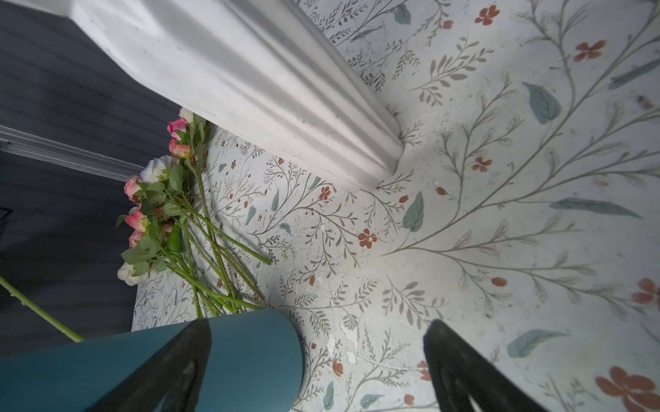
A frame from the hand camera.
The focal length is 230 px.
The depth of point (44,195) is 63.7 cm.
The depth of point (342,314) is 22.6 cm.
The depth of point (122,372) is 14.4 cm.
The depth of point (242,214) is 38.3 cm.
